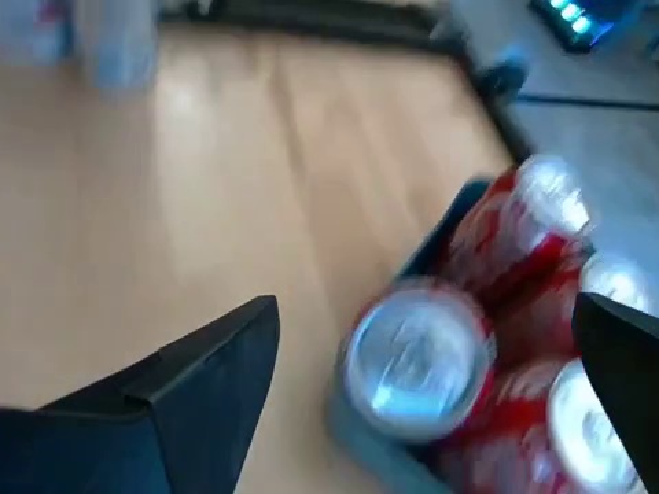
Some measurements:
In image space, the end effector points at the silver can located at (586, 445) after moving down.
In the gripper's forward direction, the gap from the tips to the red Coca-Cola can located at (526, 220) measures 14.0 cm.
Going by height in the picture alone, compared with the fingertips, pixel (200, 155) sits higher.
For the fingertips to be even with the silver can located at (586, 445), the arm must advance 4.3 cm.
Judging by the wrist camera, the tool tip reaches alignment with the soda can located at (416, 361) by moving down.
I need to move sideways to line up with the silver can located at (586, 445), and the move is 7.1 cm to the right.
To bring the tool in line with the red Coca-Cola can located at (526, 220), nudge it right.
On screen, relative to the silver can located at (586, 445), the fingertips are higher.
